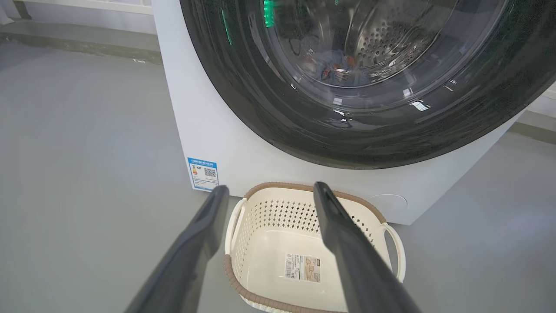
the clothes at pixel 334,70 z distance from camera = 323 millimeters.
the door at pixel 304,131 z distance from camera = 344 millimeters.
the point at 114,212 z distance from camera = 493 millimeters.
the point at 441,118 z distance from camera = 294 millimeters.
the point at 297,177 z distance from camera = 462 millimeters.
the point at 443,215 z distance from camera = 597 millimeters.
